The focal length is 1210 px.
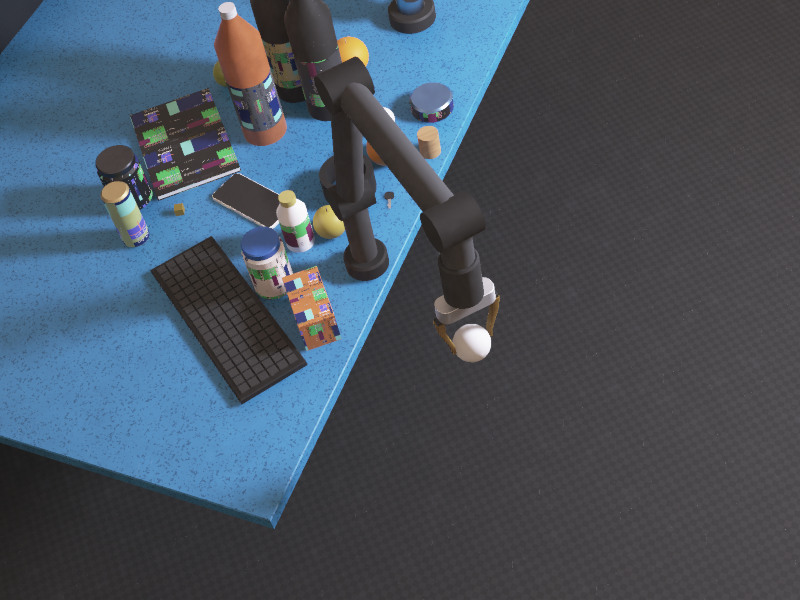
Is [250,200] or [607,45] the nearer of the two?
[250,200]

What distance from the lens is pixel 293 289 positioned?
2.074m

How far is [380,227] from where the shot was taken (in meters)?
2.226

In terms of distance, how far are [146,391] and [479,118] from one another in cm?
158.7

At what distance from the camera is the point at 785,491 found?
2.571 meters

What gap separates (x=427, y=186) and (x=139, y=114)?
107.8 centimetres

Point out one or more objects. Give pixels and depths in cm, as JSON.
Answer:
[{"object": "jar", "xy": [266, 261], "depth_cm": 207.2}, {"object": "keyboard", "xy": [228, 319], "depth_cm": 212.7}]

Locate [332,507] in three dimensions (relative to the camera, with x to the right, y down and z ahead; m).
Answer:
(-0.150, 0.462, 2.695)

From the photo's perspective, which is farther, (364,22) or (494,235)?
(494,235)

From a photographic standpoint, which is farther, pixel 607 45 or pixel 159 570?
pixel 607 45

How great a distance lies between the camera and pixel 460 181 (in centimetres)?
322.9

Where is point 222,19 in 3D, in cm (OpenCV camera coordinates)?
(-32.0, -50.6, 218.4)

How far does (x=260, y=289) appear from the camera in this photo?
2135 mm

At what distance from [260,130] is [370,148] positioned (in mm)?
235

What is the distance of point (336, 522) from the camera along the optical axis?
2.671 m

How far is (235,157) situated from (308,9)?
33.4 centimetres

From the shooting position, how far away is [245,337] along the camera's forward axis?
6.871 ft

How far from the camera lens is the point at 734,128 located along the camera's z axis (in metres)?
3.209
